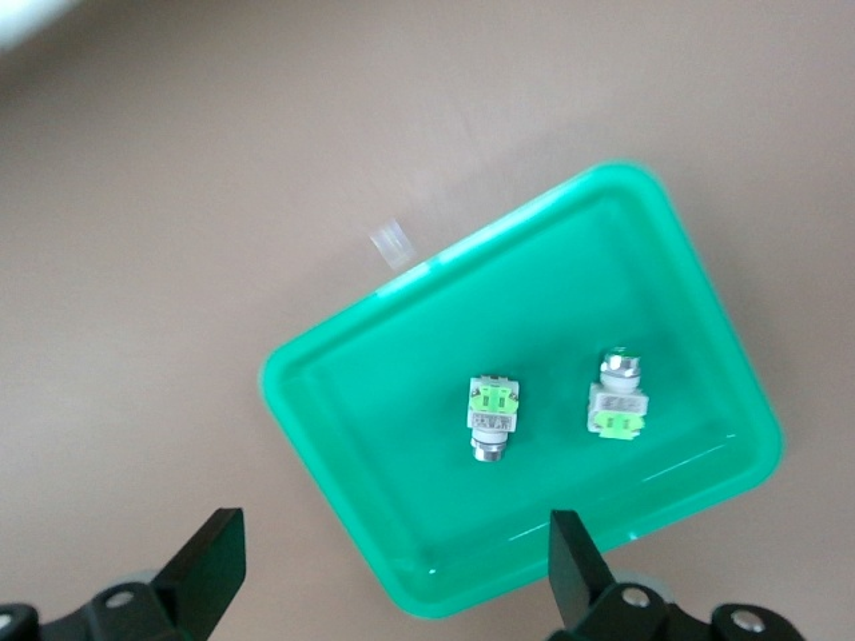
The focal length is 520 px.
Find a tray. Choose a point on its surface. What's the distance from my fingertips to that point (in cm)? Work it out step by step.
Where the fingertips would meet: at (399, 521), depth ≈ 16.4 cm
Tray: at (402, 588), depth ≈ 42.7 cm
Ahead = object depth − fingertip depth = 42.7 − 16.4 = 26.3 cm
Right of the fingertips ≈ -1.4 cm
Down from the fingertips ≈ 15.5 cm
Total distance = √(ahead² + right² + down²) = √(26.3² + (-1.4)² + 15.5²) = 30.6 cm
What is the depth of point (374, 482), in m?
0.442
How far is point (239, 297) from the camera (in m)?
0.424
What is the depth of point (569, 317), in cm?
39.9
